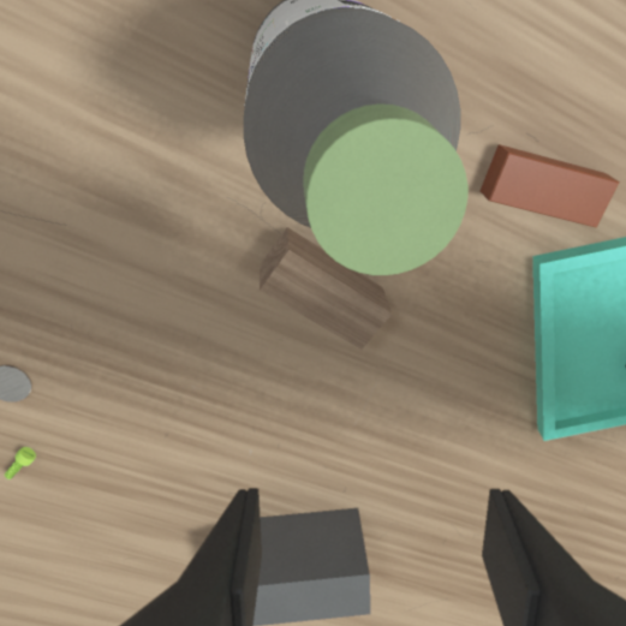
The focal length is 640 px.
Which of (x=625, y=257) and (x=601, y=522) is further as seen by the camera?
(x=601, y=522)

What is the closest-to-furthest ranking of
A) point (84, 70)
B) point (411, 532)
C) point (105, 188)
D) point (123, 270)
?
1. point (84, 70)
2. point (105, 188)
3. point (123, 270)
4. point (411, 532)

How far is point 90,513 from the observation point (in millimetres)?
387

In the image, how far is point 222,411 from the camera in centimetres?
35.7

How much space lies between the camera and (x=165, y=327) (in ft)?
1.079

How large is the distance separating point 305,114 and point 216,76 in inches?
5.99

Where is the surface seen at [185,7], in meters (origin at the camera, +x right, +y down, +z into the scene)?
(-0.051, -0.122, 0.259)

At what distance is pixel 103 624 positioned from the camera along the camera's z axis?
1.433 ft

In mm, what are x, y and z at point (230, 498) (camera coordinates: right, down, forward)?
(-50, 112, 389)

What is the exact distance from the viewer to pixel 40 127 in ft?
0.911

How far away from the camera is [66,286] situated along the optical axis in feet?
1.031

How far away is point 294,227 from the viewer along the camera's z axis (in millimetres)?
307

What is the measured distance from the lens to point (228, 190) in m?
0.296

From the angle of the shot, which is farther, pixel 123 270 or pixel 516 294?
pixel 516 294

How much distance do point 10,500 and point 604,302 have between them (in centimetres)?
35.4

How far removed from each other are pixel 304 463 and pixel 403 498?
0.228 ft

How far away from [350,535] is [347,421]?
0.072 m

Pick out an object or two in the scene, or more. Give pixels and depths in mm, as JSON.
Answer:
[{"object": "block", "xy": [323, 288], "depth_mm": 293}, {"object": "bottle", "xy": [370, 154], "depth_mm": 114}, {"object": "coin", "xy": [9, 382], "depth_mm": 336}, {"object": "bolt", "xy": [21, 460], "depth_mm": 352}]
